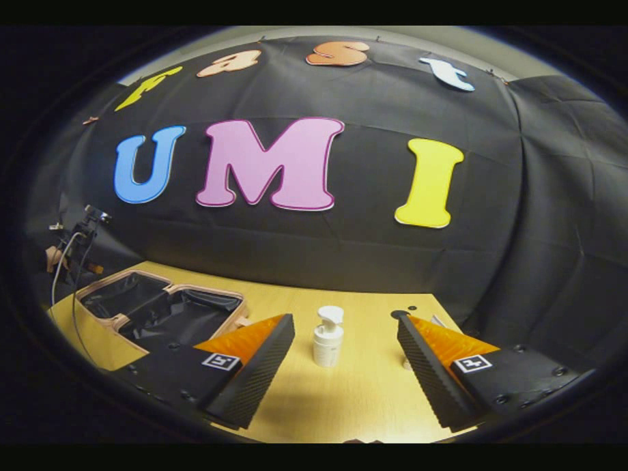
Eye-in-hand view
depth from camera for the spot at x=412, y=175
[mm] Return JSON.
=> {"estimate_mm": 448}
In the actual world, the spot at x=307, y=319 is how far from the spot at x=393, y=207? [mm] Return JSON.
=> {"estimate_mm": 378}
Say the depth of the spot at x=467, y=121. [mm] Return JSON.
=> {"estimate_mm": 361}
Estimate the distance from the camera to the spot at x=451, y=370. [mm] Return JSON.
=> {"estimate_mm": 53}
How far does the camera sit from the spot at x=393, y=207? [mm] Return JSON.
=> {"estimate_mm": 484}
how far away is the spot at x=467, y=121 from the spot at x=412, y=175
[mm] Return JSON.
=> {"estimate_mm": 301}
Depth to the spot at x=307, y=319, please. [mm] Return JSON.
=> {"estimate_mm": 459}
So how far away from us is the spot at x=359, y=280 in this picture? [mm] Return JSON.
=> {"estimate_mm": 576}
